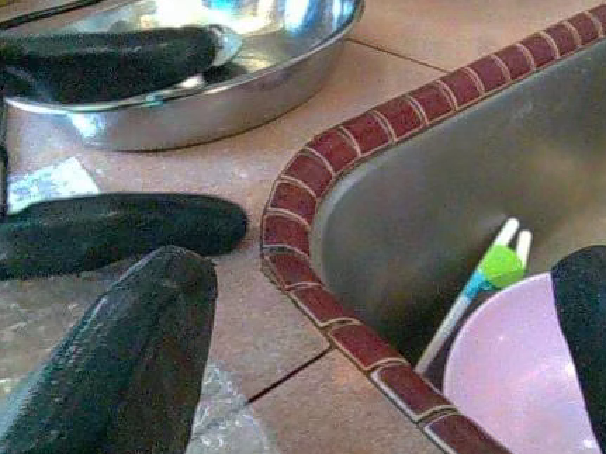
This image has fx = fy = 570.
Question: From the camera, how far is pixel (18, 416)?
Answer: around 6.1 cm

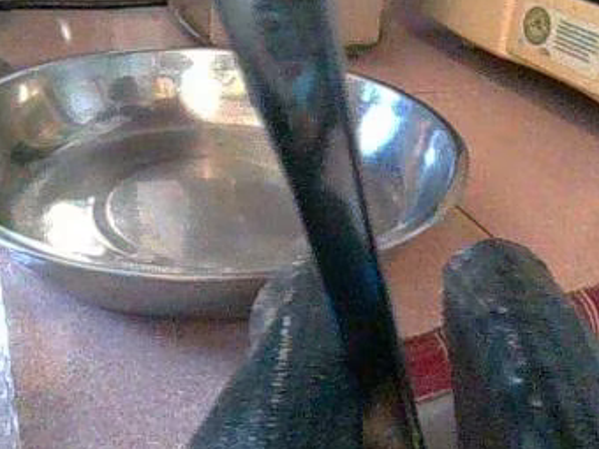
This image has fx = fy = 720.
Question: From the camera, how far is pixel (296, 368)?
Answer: around 6.7 cm

